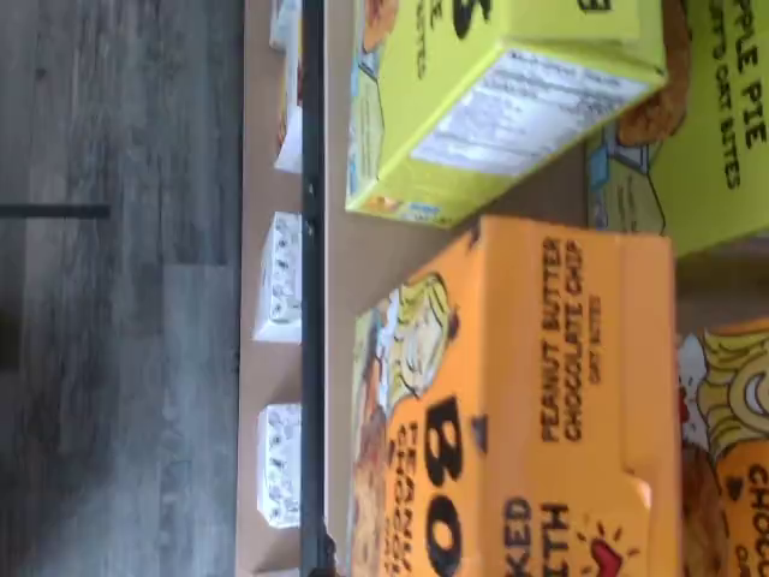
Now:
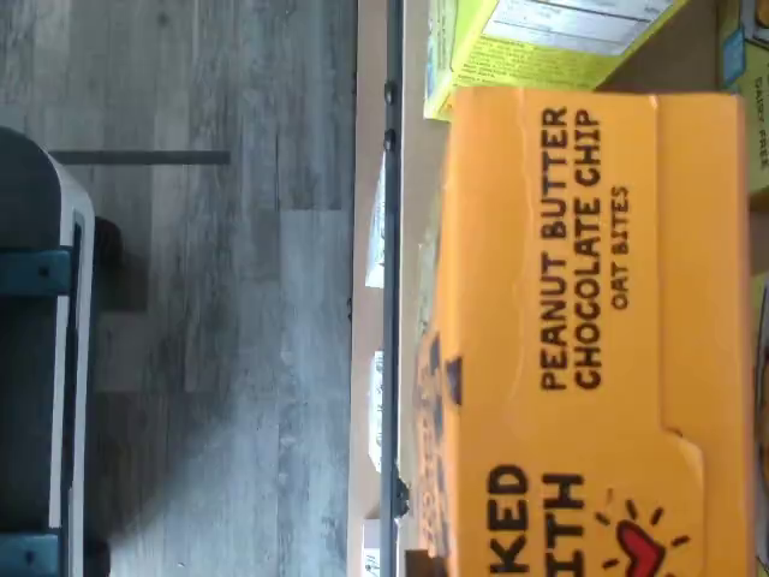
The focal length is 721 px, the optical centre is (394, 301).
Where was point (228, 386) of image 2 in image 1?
[107, 445]
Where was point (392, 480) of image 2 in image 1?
[319, 530]
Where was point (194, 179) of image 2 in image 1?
[71, 233]
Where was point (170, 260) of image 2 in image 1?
[44, 315]
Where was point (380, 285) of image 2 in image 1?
[271, 339]
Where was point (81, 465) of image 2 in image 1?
out of view
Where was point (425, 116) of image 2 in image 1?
[347, 208]
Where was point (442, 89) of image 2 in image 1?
[367, 191]
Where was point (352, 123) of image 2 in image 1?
[237, 180]
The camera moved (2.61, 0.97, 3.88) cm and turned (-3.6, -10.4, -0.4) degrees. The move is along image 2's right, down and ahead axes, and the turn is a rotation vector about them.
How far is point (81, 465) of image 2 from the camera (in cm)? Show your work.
Same point in image 1: out of view, so can't triangulate
Estimated depth: about 70.2 cm
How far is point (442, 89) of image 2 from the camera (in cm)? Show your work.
Same point in image 1: (367, 191)
Lens distortion: small
Corrected for the turn = (367, 191) rotated by (3.6, 10.4, 0.4) degrees = (500, 143)
Shift in x = 500 - 442 = 58 px
Pixels from centre = 500 - 394 = 106 px
Depth = (focal length * move right - pixels from centre * move ahead) / shift = (721 * 2.61 - 106 * 3.88) / 58 = (1881.81 - 411.28) / 58 = 1470.53 / 58 = 25.4 cm
